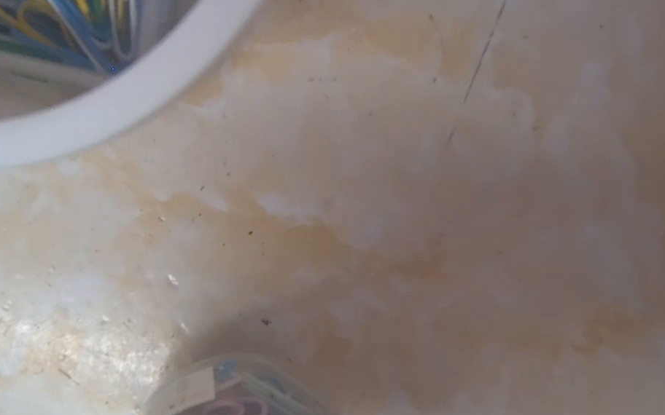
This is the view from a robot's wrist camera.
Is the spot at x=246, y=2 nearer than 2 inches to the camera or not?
No.

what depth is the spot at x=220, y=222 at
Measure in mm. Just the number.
133

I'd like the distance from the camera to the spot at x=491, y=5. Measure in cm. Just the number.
14.0

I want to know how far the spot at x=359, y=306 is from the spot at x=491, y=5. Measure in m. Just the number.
0.078

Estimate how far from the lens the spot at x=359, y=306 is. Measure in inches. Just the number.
5.5

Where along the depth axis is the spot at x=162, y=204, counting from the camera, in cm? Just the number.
13.0

